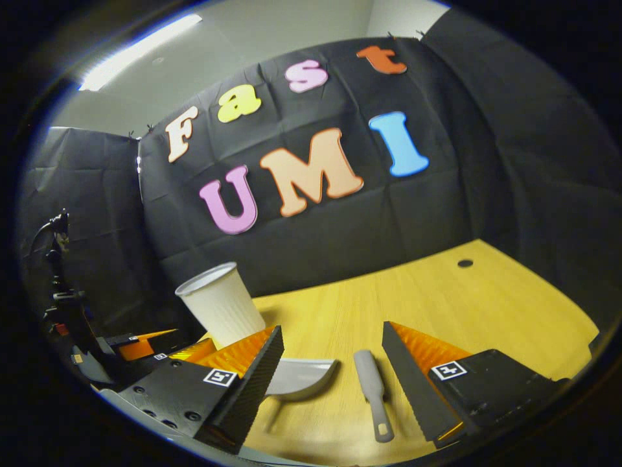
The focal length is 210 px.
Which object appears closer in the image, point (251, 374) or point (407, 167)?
point (251, 374)

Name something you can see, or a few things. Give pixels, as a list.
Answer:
- bin [218,308]
- small grey broom [372,392]
- dustpan [300,379]

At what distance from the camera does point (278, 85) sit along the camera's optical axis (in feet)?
1.653

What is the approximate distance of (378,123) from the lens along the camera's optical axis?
486 millimetres

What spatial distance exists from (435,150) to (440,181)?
0.103 metres

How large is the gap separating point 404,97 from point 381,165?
26.7 cm

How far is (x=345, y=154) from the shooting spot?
52.9 centimetres

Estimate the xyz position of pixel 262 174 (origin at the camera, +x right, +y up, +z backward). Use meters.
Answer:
(-0.148, 0.197, -0.586)

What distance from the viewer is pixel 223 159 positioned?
23.43 inches

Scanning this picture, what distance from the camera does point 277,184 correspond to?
0.585 metres

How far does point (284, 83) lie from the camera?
19.65 inches

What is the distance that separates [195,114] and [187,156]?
19.6cm

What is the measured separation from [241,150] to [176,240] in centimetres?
47.1

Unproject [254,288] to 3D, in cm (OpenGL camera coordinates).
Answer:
(-20.0, -21.6, -69.0)

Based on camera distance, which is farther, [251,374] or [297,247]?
[297,247]

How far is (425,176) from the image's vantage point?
497 millimetres

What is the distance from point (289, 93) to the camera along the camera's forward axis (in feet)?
1.664

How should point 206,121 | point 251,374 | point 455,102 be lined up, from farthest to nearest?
point 206,121, point 455,102, point 251,374
